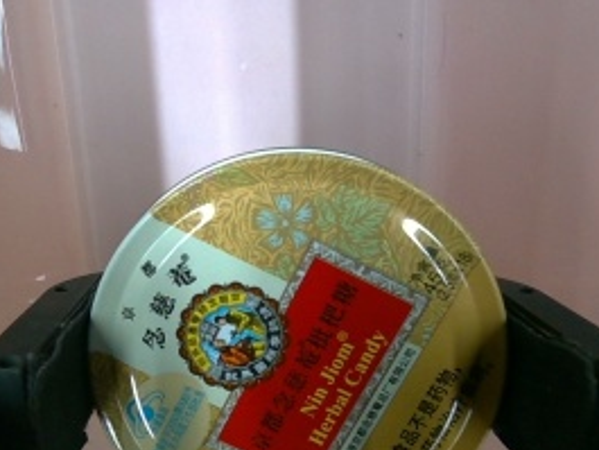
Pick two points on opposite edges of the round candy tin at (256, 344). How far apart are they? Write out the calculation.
Physical span ≈ 6.2 cm
Opposite edges: (91, 344), (502, 344)
Apparent span = 502 − 91 = 411 px
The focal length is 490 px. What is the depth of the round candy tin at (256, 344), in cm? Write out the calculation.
Depth = focal length × physical span / apparent span = 490 × 6.2 / 411 = 7.4 cm
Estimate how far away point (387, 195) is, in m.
0.068
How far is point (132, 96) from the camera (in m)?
0.195
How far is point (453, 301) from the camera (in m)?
0.071
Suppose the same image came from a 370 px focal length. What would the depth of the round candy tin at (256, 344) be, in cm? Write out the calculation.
Depth = focal length × physical span / apparent span = 370 × 6.2 / 411 = 5.6 cm
